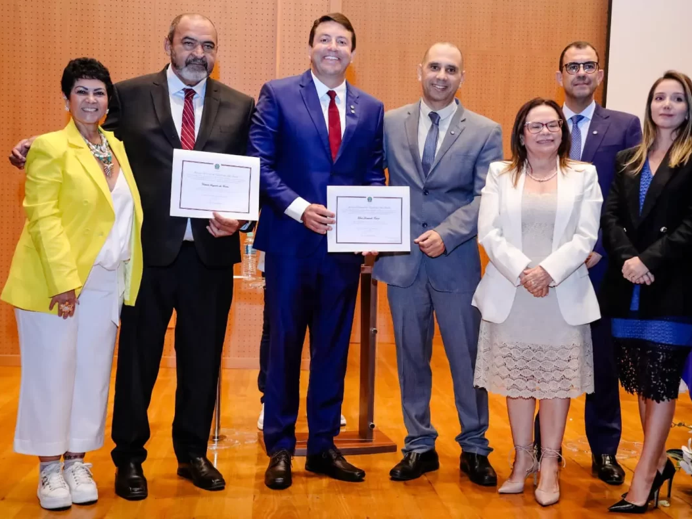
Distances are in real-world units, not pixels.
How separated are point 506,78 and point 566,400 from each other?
4801 millimetres

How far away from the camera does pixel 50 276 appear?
2.79m

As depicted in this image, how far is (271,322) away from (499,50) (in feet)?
16.3

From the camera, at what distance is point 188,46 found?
3.18 m

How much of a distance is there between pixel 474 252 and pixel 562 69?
1.10 metres

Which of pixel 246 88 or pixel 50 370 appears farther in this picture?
pixel 246 88

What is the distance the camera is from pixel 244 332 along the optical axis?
6217 millimetres

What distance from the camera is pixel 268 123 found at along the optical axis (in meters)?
3.30

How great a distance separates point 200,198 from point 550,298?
1531mm

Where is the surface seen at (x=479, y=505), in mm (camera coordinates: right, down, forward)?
(561, 1036, 3115)

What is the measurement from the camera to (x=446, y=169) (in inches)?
136

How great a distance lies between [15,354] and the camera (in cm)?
602

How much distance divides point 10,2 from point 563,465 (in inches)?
209

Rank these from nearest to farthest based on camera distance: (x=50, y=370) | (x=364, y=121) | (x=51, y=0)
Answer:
(x=50, y=370) < (x=364, y=121) < (x=51, y=0)

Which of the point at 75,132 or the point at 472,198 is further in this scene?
the point at 472,198

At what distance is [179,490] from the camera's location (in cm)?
320

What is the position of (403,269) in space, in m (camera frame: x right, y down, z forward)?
(0.27, 0.04, 3.47)

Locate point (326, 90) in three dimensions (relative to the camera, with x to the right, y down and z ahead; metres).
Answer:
(-0.09, -0.78, 3.41)

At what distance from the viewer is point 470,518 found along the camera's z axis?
2.97 meters

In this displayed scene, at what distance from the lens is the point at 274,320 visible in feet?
10.9

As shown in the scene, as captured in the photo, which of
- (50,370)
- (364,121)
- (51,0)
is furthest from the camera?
(51,0)

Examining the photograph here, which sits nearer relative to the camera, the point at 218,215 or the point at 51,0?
the point at 218,215

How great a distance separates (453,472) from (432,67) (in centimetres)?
193
